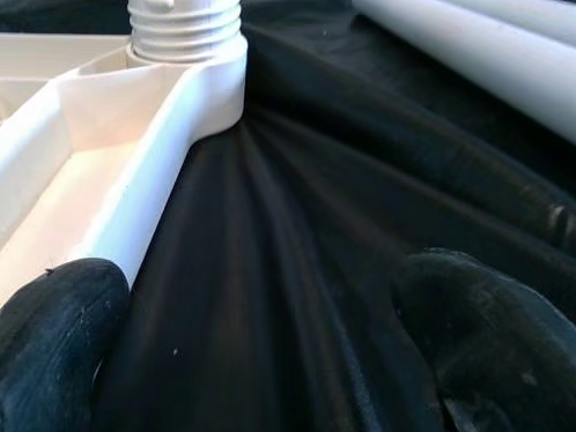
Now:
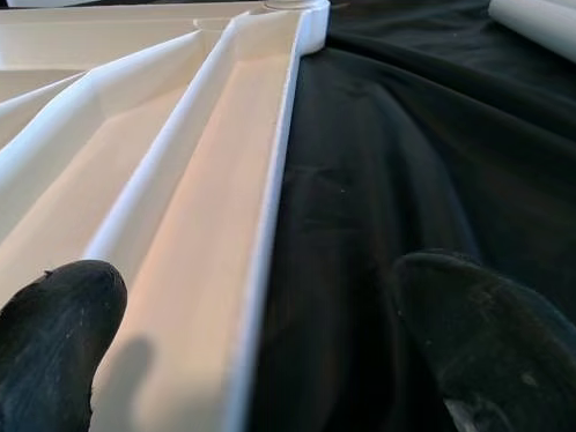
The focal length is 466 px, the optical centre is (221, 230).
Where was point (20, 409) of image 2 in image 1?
on the gripper
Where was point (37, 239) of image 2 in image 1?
out of view
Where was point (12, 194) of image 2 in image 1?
out of view
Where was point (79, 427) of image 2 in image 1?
on the gripper
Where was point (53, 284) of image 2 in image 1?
on the gripper
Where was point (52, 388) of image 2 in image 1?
on the gripper
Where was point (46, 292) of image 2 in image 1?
on the gripper
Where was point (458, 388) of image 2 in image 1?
on the gripper
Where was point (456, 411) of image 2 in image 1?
on the gripper
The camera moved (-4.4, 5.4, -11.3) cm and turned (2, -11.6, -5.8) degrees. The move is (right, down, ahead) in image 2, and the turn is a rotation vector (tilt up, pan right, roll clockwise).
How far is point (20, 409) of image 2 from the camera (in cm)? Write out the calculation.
Match in image 1: it moves with the camera, so can't triangulate
Depth ≈ 6.1 cm
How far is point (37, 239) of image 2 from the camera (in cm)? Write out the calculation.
Match in image 1: out of view, so can't triangulate
Depth ≈ 19.5 cm
